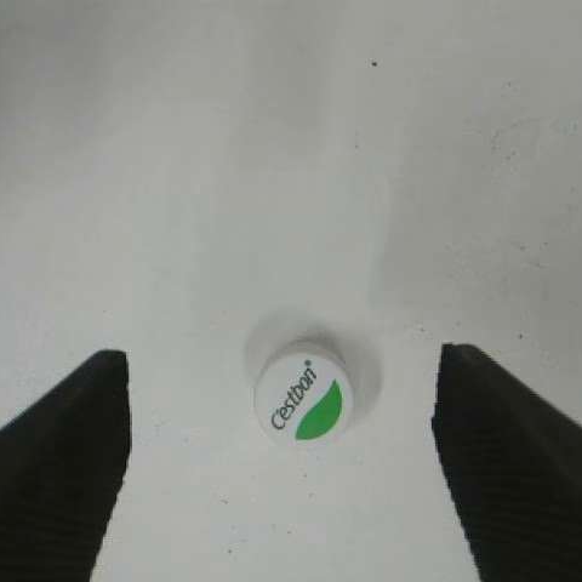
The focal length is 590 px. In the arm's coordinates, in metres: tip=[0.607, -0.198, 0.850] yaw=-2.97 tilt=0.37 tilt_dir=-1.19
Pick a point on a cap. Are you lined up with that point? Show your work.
Cap: pixel (280, 406)
Going straight down, the gripper lands at: (296, 339)
Error right in the picture ~ -0.004 m
Error up in the picture ~ -0.019 m
Picture right, in the arm's axes = (cos(yaw), sin(yaw)) = (cos(-2.97), sin(-2.97)) = (-0.985, -0.171)
Picture up, in the arm's axes = (-sin(yaw), cos(yaw)) = (0.171, -0.985)
Move = error right * picture right + error up * picture up = -0.004 * (-0.985, -0.171) + (-0.019) * (0.171, -0.985) = (0.001, 0.019) m
New position = tip + move = (0.607, -0.198) + (0.001, 0.019) = (0.608, -0.179) m
Length of the move = sqrt(0.001**2 + 0.019**2) = 0.019 m
Lined up (within 0.02 m)? 0.019 < 0.02, so yes
